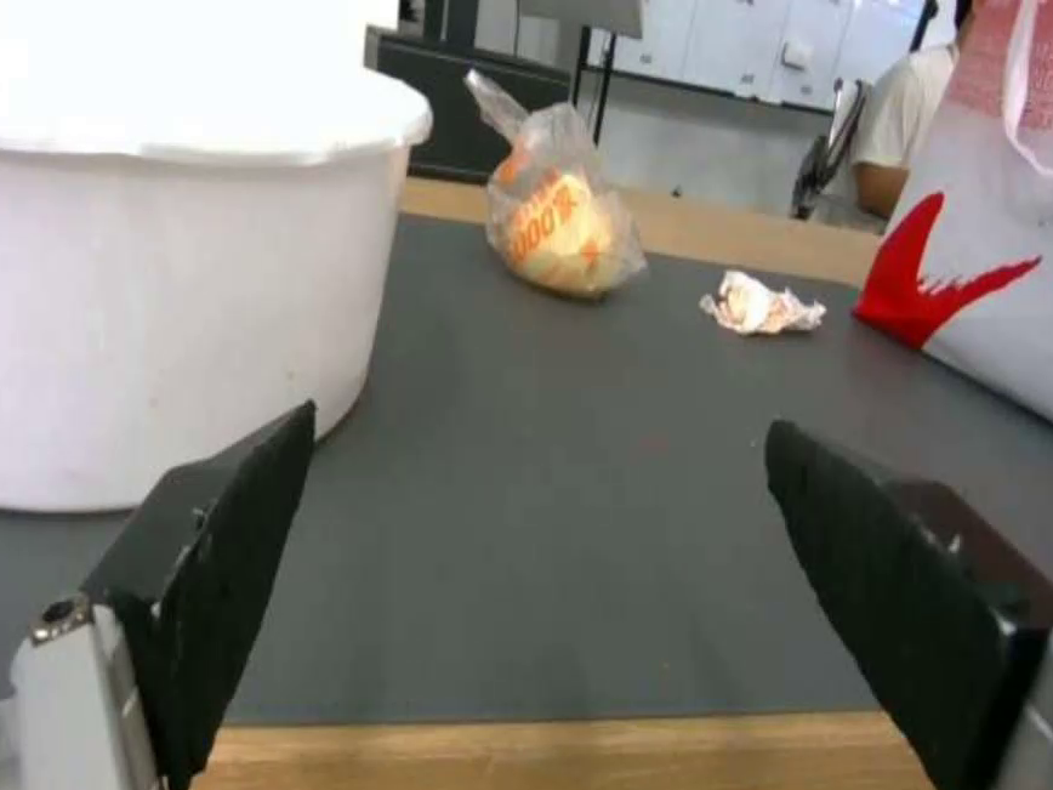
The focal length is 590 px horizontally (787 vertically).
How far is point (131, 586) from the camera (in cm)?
7.7
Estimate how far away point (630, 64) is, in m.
2.652
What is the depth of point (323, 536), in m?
0.194
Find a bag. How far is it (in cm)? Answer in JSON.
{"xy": [561, 228], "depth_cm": 36.7}
